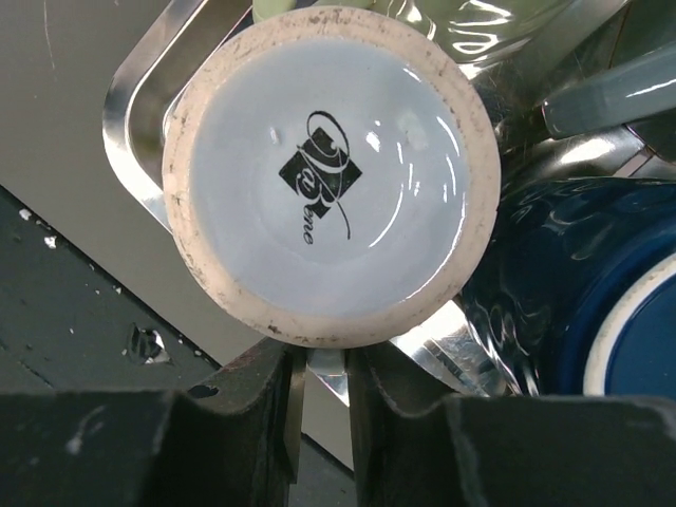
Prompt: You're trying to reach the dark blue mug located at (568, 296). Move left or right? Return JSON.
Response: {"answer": "right"}

